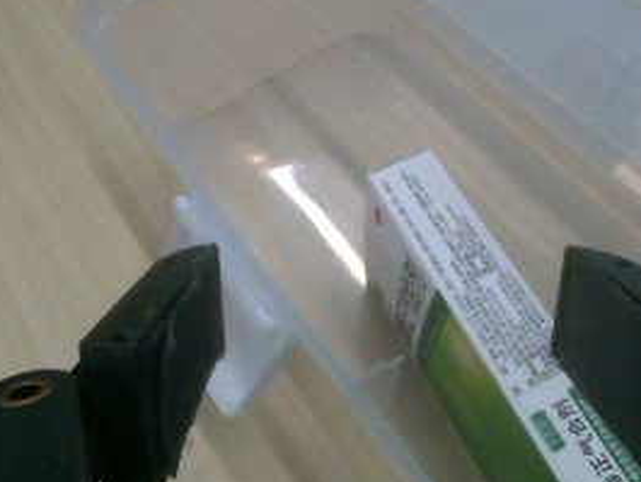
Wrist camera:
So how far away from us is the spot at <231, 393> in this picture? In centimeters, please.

Around 19.5 centimeters.

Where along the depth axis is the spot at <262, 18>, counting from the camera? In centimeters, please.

Looks like 37.8 centimeters.

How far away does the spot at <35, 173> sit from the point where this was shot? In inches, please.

Close to 12.8 inches.

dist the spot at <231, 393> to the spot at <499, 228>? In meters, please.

It comes to 0.173 meters.

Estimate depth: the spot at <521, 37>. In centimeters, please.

The camera is 35.5 centimeters from the spot at <521, 37>.

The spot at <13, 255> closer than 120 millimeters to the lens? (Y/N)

N

